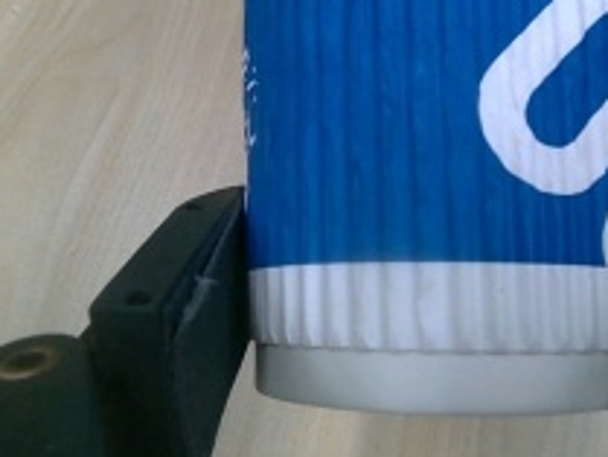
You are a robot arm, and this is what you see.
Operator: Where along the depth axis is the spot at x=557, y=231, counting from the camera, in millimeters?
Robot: Approx. 72 millimeters.
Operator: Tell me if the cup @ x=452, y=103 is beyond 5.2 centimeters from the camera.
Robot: Yes.
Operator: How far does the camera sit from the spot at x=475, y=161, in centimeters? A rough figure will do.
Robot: Approx. 7 centimeters.
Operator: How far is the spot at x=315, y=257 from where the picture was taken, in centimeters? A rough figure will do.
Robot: Approx. 8 centimeters.
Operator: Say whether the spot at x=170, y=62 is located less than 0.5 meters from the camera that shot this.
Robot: Yes.
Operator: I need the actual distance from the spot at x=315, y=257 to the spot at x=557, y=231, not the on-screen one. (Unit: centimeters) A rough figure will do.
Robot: Approx. 3 centimeters.
